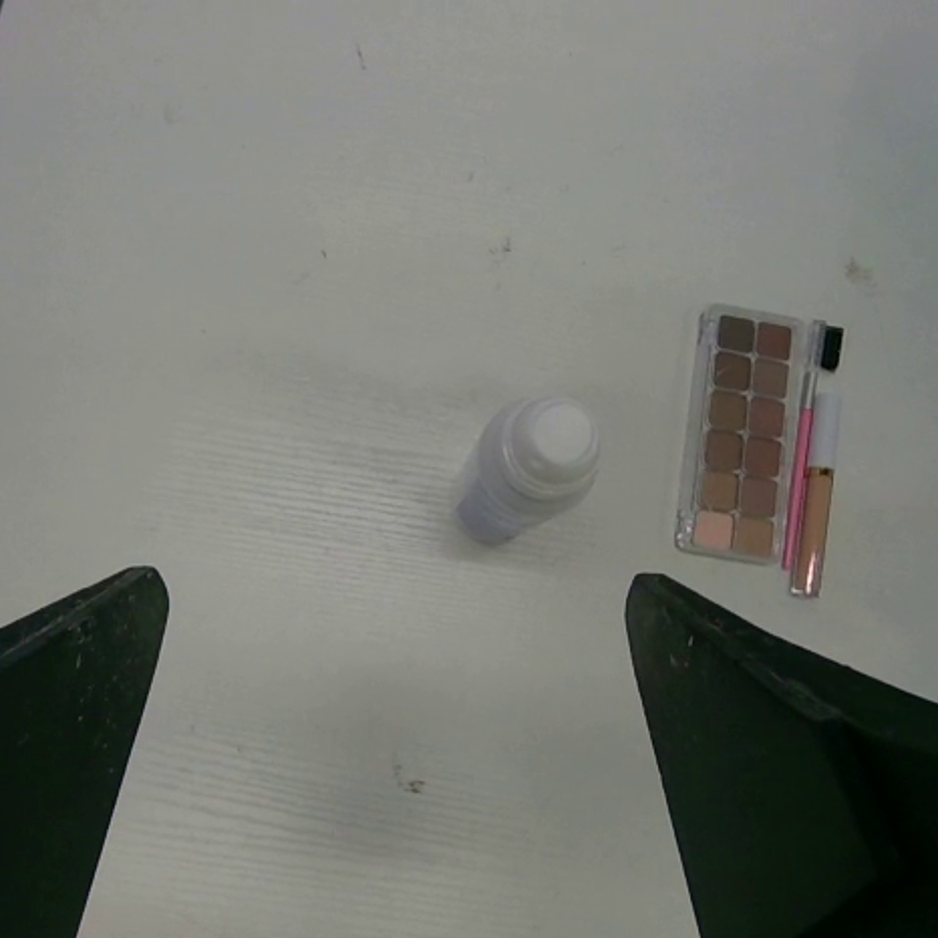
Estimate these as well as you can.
(1) Looking at the picture, would you say the pale pink pencil @ <810, 381> is left or right of the white bottle @ <534, 463>?
Solution: right
(2) Quick check: is the brown eyeshadow palette @ <751, 353> less than 9 centimetres wide?
Solution: yes
(3) Find the brown eyeshadow palette @ <751, 353> in the image. Is the white bottle @ <534, 463> to the right or left of it?
Solution: left
(4) With the white bottle @ <534, 463> as the destination, does the pale pink pencil @ <810, 381> travel closer to the camera or farther from the camera?
Solution: closer
(5) In this wrist-camera image, is the brown eyeshadow palette @ <751, 353> farther from the camera than the white bottle @ <534, 463> or closer to it?
Solution: farther
